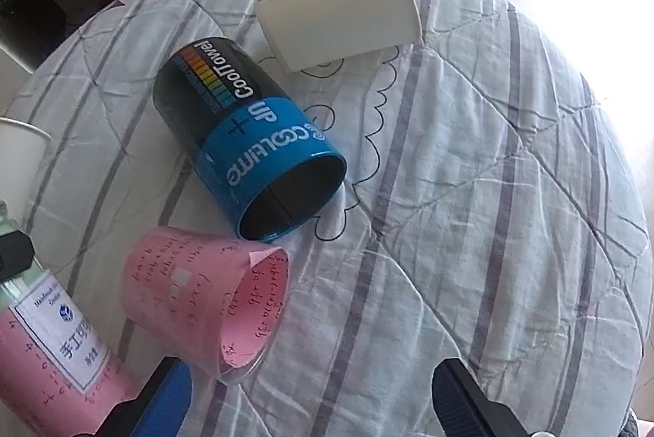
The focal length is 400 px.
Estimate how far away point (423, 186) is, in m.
0.213
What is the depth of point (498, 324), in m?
0.191
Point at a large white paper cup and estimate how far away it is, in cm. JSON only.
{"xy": [357, 6], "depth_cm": 18.7}
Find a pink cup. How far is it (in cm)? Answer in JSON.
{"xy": [207, 297], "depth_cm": 15.9}
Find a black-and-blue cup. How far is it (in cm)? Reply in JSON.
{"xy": [268, 165], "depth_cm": 16.6}
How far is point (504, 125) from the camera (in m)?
0.212
